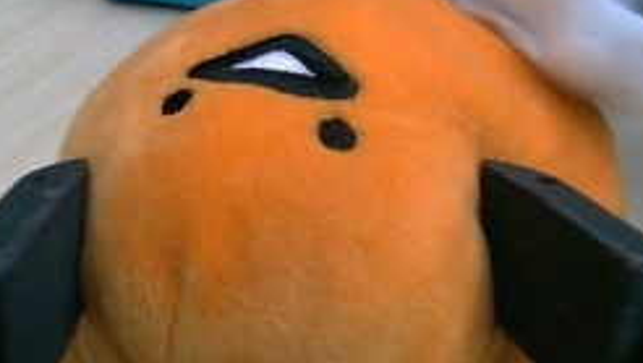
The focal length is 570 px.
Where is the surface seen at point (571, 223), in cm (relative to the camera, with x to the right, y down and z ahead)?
(3.1, 0.5, 7.7)

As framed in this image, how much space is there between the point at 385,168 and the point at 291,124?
0.048 feet

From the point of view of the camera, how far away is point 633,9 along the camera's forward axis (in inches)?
4.44

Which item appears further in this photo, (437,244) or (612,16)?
(612,16)

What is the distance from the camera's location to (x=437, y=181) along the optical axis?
8.5 centimetres

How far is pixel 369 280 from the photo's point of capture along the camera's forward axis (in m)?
0.075

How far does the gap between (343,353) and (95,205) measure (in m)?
0.043

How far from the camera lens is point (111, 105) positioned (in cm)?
9.4

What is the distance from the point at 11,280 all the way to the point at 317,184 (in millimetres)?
40

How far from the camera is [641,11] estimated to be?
0.371ft

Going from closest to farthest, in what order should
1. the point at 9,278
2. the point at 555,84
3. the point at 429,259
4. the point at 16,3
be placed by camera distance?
the point at 9,278 → the point at 429,259 → the point at 555,84 → the point at 16,3

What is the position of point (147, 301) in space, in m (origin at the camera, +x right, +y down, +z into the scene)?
(-0.024, 0.016, 0.075)

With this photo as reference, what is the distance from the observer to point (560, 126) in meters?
0.106

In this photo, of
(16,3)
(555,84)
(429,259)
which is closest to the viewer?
(429,259)

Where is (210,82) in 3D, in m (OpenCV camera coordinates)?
(-0.018, -0.016, 0.089)

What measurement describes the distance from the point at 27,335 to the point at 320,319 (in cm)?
3.6

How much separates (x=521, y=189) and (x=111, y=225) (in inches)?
2.32

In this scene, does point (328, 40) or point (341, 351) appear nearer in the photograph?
point (341, 351)

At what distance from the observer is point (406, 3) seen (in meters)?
0.104

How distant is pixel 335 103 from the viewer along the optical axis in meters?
0.086

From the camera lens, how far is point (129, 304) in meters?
0.076
